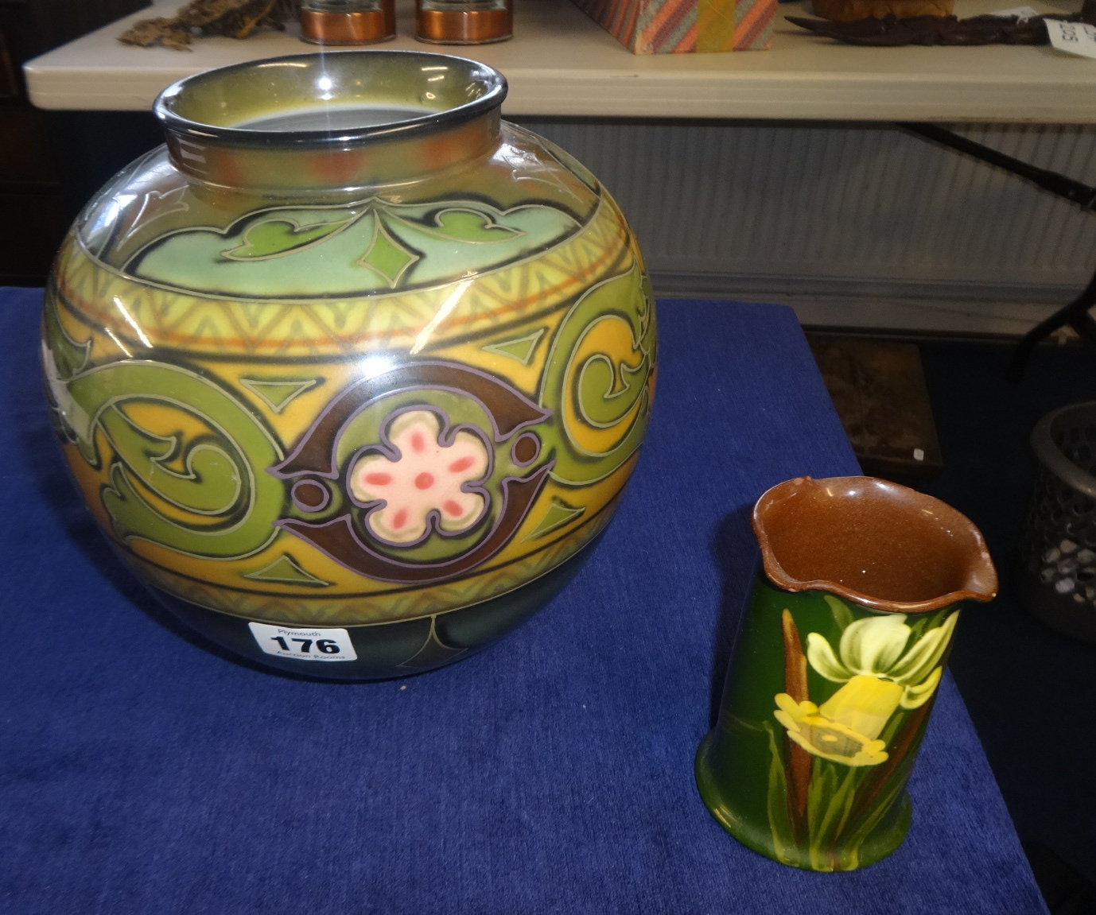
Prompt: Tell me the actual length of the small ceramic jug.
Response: 0.140 m.

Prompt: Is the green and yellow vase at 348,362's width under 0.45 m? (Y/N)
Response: Y.

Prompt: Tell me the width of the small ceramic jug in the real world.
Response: 0.072 m.

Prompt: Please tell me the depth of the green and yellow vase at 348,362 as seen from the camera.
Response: 0.463 m.

